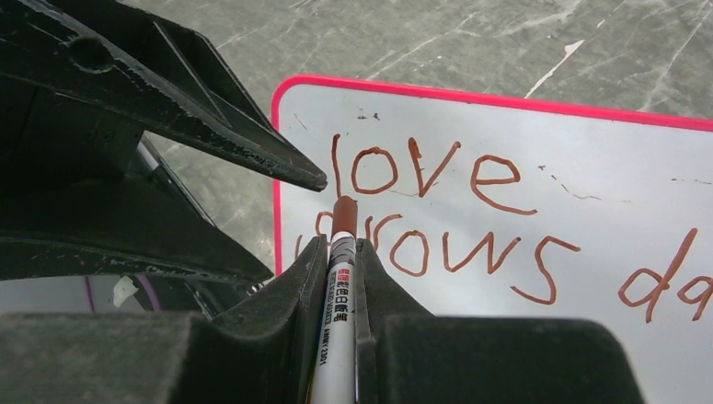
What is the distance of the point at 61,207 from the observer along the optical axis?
0.131 m

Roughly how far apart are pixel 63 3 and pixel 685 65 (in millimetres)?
496

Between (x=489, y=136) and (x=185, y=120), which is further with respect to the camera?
(x=489, y=136)

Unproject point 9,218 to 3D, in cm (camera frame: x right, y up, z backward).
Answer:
(-10.1, -0.5, -11.5)

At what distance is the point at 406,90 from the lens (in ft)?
0.828

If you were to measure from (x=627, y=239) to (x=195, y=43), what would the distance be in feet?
0.876

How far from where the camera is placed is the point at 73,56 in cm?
9.7

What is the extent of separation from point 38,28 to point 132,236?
0.070m

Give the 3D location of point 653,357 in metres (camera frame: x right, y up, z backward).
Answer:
(0.207, -0.108, -0.276)

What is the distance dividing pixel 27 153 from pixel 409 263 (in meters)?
0.237

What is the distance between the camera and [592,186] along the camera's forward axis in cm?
24.3

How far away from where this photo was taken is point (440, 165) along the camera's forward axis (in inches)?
10.46

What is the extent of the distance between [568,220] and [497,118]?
0.267 feet

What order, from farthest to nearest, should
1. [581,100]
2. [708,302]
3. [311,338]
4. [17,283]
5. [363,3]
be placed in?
[17,283] → [363,3] → [581,100] → [708,302] → [311,338]

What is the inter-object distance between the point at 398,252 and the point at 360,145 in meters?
0.086

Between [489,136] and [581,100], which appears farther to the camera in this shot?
[581,100]

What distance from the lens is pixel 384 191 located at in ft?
0.935

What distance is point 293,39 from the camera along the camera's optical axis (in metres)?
0.488

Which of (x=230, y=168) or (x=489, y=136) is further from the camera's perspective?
(x=230, y=168)

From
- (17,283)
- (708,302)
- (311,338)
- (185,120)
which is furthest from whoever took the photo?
(17,283)

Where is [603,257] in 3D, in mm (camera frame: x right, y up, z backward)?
(161, -36, -259)

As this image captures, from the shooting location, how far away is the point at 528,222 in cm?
26.4

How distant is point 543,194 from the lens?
254 mm
